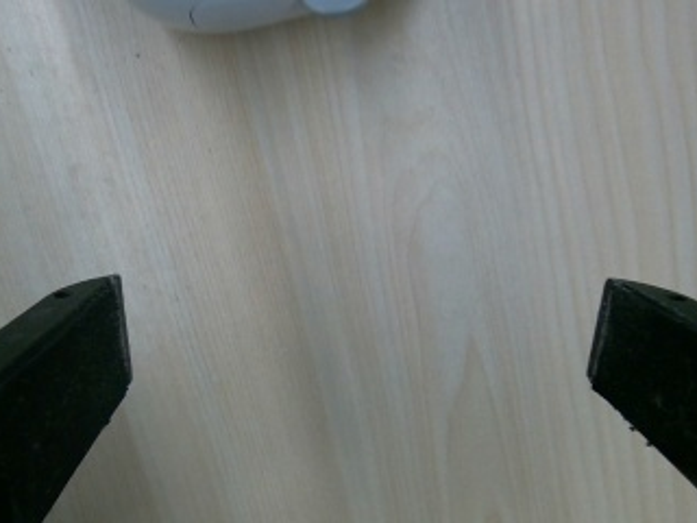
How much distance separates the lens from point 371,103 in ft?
0.616

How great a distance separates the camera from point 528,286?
0.211 m

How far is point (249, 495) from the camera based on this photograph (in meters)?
0.204

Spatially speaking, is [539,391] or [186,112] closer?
[186,112]

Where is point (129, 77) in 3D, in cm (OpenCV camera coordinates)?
(-8.2, -6.9, 17.1)

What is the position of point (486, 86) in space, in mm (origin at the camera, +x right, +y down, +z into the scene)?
(56, -71, 195)

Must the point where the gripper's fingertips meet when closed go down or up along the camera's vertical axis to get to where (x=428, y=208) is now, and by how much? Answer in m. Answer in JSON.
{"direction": "up", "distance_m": 0.028}

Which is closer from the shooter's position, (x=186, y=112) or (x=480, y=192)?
(x=186, y=112)

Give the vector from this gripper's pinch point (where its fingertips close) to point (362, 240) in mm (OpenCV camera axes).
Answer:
(5, -15, 83)

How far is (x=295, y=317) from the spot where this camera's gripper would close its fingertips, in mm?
87

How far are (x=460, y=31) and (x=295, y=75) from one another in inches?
2.68

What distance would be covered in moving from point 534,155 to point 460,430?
124mm

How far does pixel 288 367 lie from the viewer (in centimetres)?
19.8

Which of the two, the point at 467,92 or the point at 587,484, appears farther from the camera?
the point at 587,484

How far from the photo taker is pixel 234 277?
0.188m

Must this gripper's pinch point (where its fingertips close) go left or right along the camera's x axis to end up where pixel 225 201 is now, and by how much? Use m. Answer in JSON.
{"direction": "left", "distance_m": 0.049}

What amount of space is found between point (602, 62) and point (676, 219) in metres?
0.077

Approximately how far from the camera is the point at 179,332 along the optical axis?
188 mm

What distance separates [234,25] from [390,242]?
0.330 feet

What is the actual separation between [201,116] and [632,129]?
0.590 ft

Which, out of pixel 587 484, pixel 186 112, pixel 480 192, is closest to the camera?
pixel 186 112

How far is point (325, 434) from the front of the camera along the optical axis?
205 millimetres

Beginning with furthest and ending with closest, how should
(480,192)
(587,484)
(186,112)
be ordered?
(587,484) → (480,192) → (186,112)

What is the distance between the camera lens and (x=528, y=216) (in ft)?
0.678

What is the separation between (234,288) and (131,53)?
97 mm

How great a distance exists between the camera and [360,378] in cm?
20.4

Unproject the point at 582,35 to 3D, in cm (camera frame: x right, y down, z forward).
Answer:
(9.6, -9.2, 20.0)
